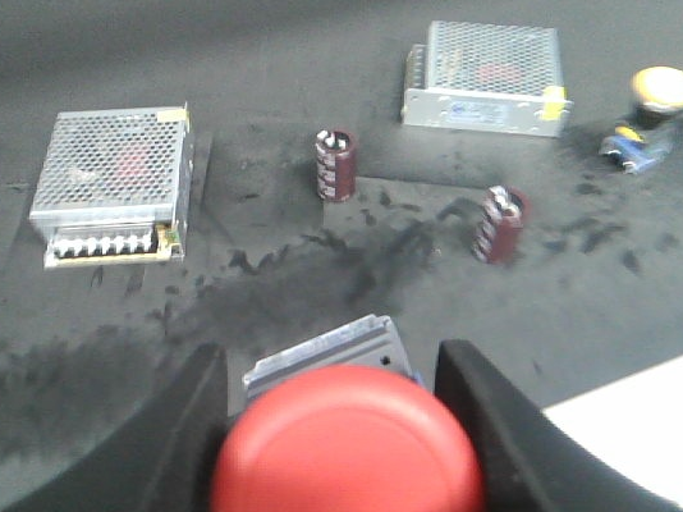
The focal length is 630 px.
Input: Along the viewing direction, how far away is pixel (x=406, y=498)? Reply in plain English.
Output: Pixel (x=406, y=498) is at a depth of 7.2 centimeters.
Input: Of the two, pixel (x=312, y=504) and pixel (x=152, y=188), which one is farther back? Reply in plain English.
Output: For pixel (x=312, y=504) versus pixel (x=152, y=188), the deeper object is pixel (x=152, y=188).
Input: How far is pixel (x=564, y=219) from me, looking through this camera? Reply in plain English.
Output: The image puts pixel (x=564, y=219) at a depth of 47.6 centimeters.
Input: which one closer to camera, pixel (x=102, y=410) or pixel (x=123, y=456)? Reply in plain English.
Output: In the depth comparison of pixel (x=102, y=410) and pixel (x=123, y=456), the closer one is pixel (x=123, y=456).
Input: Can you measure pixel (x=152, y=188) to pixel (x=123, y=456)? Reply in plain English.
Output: distance from pixel (x=152, y=188) to pixel (x=123, y=456) is roughly 38.9 centimeters
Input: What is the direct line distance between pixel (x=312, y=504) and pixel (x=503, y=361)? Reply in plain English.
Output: Pixel (x=503, y=361) lies at a distance from pixel (x=312, y=504) of about 35.0 centimeters.
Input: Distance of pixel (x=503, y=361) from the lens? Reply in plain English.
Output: In camera coordinates, pixel (x=503, y=361) has a depth of 40.2 centimeters.
